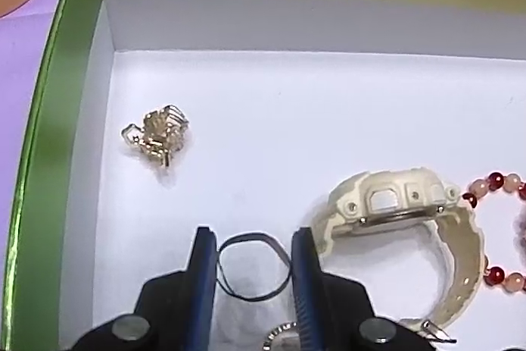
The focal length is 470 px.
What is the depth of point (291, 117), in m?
0.202
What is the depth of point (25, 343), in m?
0.089
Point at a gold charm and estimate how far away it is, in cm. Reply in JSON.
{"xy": [160, 136], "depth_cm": 17.5}
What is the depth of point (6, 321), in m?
0.083
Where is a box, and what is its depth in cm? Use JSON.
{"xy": [316, 57], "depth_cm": 21.9}
